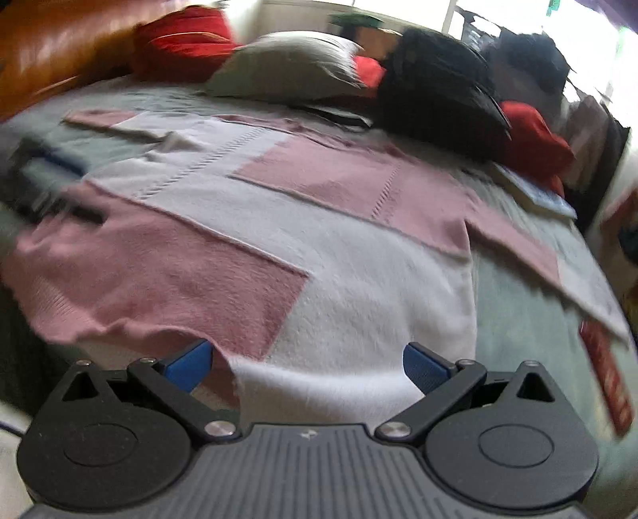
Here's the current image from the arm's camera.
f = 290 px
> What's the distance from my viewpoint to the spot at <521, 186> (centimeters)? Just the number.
55.2
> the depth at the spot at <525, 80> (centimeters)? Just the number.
112.4
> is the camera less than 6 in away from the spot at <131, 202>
No.
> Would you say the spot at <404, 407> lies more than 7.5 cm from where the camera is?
Yes.
